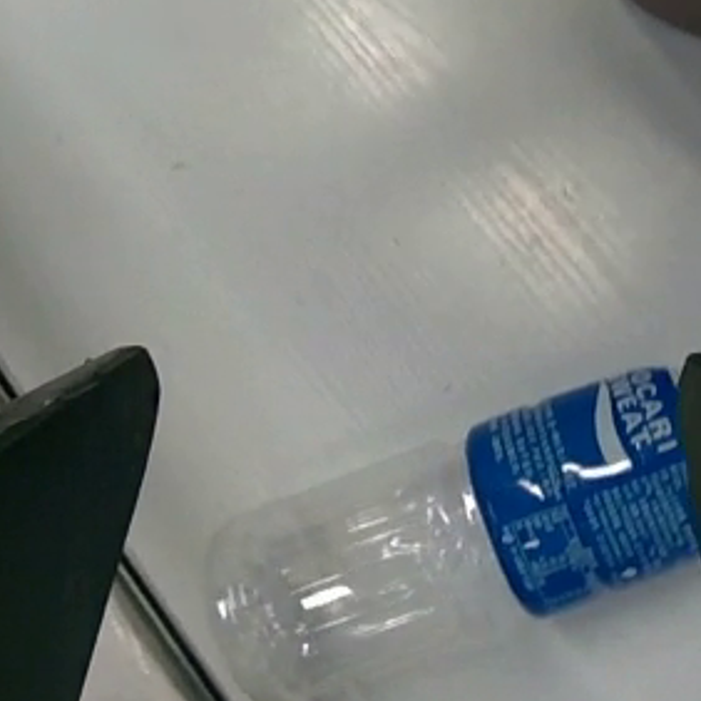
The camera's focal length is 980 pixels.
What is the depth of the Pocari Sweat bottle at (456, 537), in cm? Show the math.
Physical span ≈ 7.0 cm
Edges: (422, 448), (494, 636)
Span in pixels = √((494 - 422)² + (636 - 448)²) = 201 px
Depth = focal length × physical span / span in pixels = 980 × 7.0 / 201 = 34.1 cm
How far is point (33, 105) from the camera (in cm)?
42.4
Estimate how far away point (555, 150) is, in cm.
37.1
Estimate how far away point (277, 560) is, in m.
0.365
